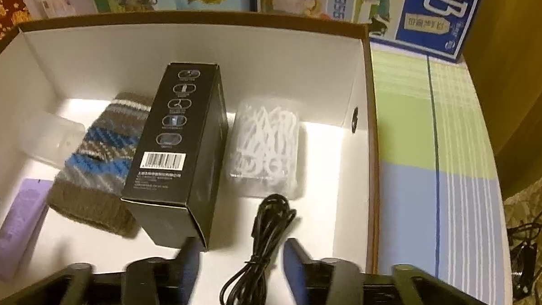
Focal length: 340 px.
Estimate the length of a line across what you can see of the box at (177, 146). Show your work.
True span: about 14.6 cm
Endpoints: (161, 245), (191, 63)
Span in pixels = sqrt((191 - 161)^2 + (245 - 63)^2) = 184 px
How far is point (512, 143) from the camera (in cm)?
57.8
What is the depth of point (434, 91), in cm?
34.6
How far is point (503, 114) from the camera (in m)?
0.527
